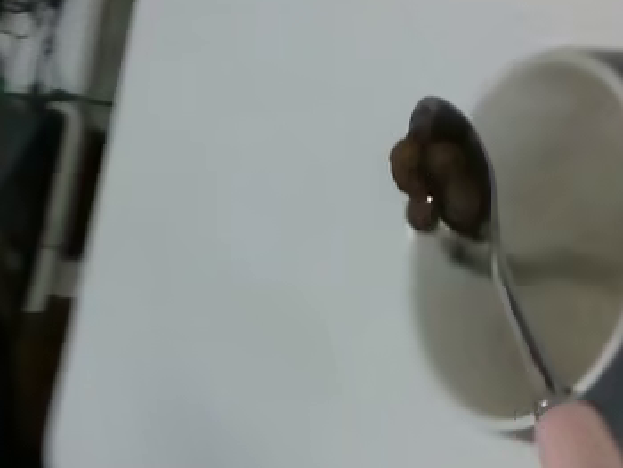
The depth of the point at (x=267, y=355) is 51.0 cm.
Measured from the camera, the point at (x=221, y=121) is 60.1 cm away.
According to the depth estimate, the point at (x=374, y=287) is 43.5 cm from the camera.
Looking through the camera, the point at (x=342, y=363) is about 44.8 cm away.
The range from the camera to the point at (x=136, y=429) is 65.0 cm.
